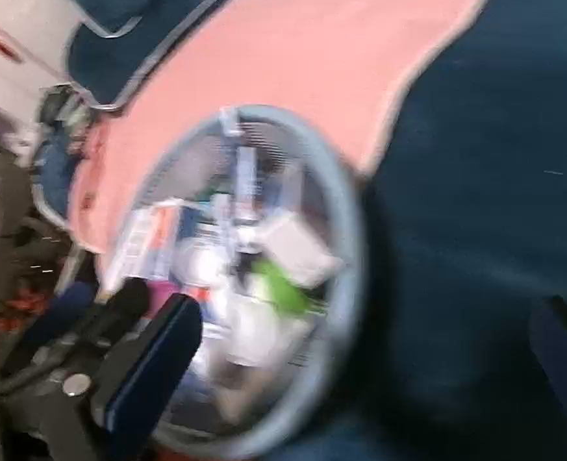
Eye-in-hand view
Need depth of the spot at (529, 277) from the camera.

About 18.1 cm.

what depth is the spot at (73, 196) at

61.0 cm or so.

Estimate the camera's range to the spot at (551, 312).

Roughly 8.6 cm from the viewpoint.

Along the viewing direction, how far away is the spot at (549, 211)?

Approximately 18.4 cm.

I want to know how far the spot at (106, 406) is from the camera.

Depth: 7.3 cm.

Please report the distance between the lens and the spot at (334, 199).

Close to 20.3 cm.

